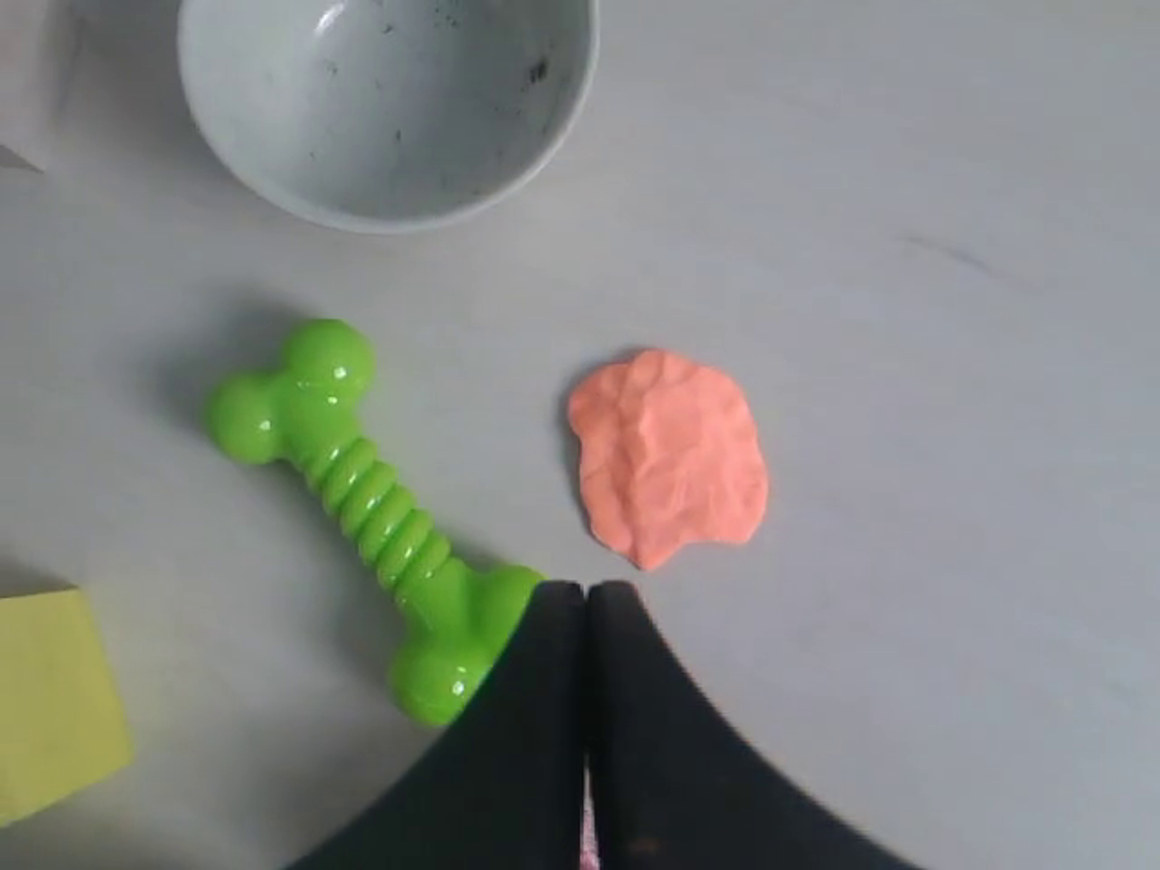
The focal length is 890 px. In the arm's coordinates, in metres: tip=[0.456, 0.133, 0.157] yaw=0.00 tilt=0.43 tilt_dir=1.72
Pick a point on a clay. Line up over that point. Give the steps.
Clay: pixel (675, 475)
Spot straight below the gripper: (606, 536)
Offset right in the image ≈ 0.023 m
Offset up in the image ≈ 0.021 m
Image right, in the arm's axes = (cos(yaw), sin(yaw)) = (cos(0.00), sin(0.00)) = (1.000, 0.000)
Image up, in the arm's axes = (-sin(yaw), cos(yaw)) = (0.000, 1.000)
Move = offset right · image right + offset up · image up = 0.023 · (1.000, 0.000) + 0.021 · (0.000, 1.000) = (0.023, 0.021) m
Target = tip + move = (0.456, 0.133) + (0.023, 0.021) = (0.479, 0.154) m
Distance to move = √(0.023² + 0.021²) = 0.031 m
Lined up already (within 0.02 m)? 0.031 ≥ 0.02, so no
